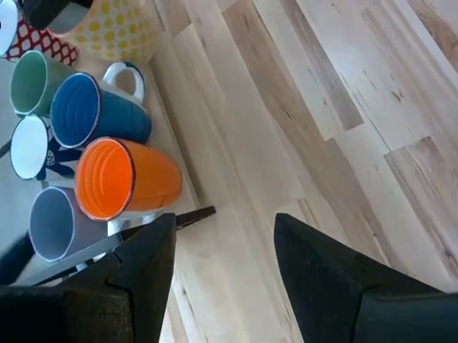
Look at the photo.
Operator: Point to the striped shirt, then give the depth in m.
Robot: No striped shirt visible.
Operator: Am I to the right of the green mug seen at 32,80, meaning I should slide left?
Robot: Yes.
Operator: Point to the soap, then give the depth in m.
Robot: Soap not visible.
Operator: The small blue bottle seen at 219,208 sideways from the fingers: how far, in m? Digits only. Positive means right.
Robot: Not in this picture.
